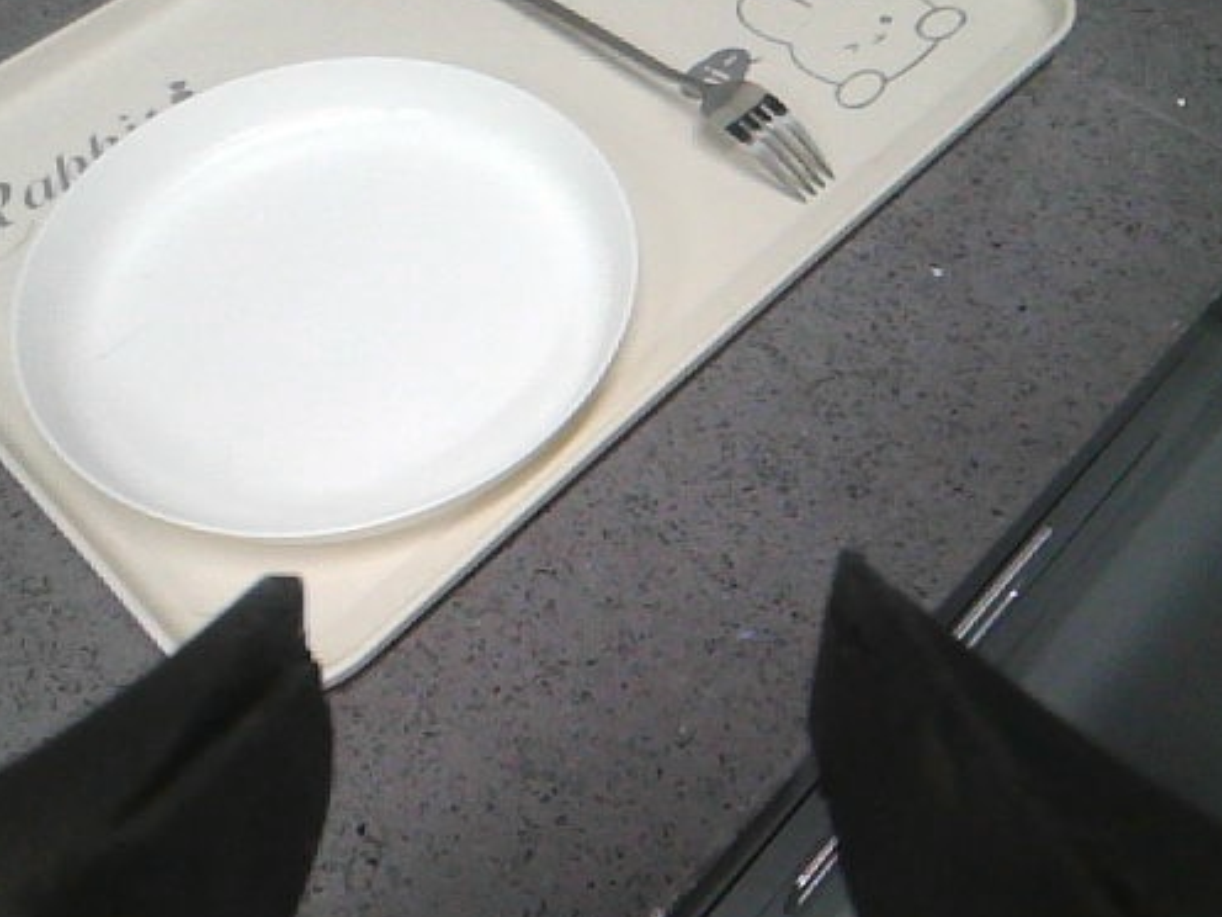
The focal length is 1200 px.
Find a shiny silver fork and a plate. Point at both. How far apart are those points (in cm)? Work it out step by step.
Shiny silver fork: at (735, 107), depth ≈ 39.6 cm
Plate: at (336, 292), depth ≈ 37.5 cm
Gap in the image plane ≈ 14.1 cm
Depth gap = 39.6 − 37.5 = 2.1 cm
Total distance = √(gap in the image plane² + depth gap²) = √(14.1² + 2.1²) = 14.3 cm
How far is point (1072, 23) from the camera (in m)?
0.435
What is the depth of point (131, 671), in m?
0.312
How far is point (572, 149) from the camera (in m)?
0.387
